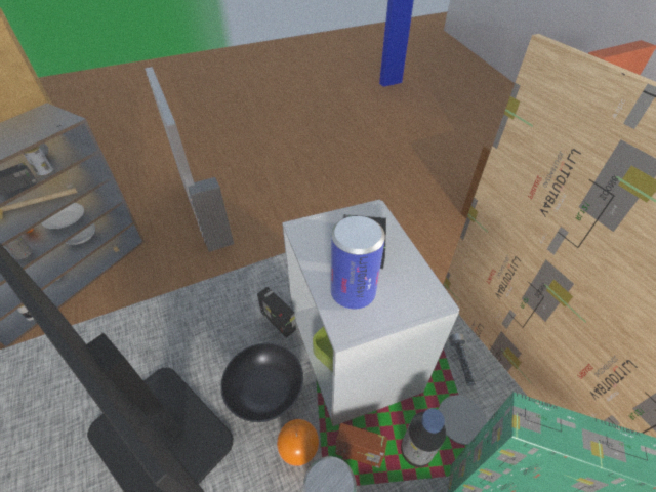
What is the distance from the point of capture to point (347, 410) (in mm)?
660

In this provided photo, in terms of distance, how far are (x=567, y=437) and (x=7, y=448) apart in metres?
0.853

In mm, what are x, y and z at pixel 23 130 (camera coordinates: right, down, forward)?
(-1309, -495, 1663)

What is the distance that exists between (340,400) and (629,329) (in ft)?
2.377

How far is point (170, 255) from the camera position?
2235 mm

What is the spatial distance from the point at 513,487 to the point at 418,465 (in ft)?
0.593

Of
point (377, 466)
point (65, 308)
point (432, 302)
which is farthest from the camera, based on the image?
point (65, 308)

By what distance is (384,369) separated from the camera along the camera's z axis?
23.26 inches

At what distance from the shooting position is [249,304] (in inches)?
34.28

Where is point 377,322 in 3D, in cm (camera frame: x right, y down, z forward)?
(6.8, 10.4, 52.7)

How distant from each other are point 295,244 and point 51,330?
371 millimetres

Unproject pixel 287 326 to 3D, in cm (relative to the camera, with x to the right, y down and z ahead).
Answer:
(-8.2, 16.4, 78.8)

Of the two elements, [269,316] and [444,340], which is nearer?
[444,340]

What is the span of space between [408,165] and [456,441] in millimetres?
2407

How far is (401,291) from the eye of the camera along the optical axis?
22.18 inches

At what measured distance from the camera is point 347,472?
544 mm

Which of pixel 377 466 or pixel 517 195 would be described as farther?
pixel 517 195

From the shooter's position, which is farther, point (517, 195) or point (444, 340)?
point (517, 195)

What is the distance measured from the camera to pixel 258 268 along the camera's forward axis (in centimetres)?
94.5

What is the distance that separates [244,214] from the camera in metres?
2.480

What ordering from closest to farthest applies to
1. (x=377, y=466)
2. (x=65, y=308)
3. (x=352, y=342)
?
(x=352, y=342) < (x=377, y=466) < (x=65, y=308)

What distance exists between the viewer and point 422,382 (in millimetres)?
696

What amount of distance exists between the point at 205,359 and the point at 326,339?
24.7cm
